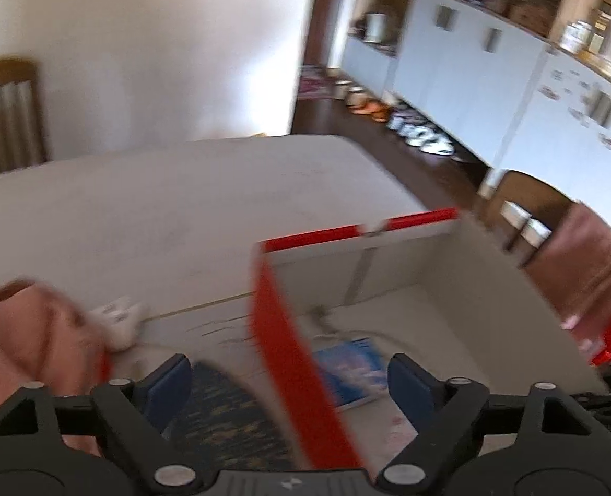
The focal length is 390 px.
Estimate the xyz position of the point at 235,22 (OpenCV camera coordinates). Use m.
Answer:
(-0.210, -0.707, 1.064)

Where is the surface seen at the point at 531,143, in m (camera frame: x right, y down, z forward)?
(1.157, -0.545, 1.709)

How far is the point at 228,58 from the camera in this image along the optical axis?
1.143 m

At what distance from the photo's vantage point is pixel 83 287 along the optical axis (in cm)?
34.0

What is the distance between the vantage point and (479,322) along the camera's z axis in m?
0.351

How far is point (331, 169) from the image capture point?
1.841ft

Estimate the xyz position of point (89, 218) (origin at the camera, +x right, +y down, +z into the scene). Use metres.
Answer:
(-0.250, -0.037, 0.405)

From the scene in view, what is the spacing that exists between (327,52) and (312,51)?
0.135 meters

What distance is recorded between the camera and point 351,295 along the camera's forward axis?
1.225ft

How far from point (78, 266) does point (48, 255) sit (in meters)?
0.042

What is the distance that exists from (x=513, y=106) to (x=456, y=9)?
2.242 ft

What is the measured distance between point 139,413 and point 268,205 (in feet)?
1.342

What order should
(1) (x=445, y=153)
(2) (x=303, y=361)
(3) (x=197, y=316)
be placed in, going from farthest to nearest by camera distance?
1. (1) (x=445, y=153)
2. (3) (x=197, y=316)
3. (2) (x=303, y=361)

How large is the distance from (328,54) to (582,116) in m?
2.096

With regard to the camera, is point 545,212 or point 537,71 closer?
point 545,212

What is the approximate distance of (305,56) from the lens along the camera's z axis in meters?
3.002

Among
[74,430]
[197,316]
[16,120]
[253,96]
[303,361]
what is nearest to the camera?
[74,430]

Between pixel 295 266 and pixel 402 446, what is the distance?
6.74 inches

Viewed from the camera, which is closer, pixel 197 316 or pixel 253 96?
pixel 197 316

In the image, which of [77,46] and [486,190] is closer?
[77,46]

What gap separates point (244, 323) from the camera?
0.351 metres

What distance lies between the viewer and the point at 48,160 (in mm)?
960

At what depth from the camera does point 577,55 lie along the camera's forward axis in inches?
55.21
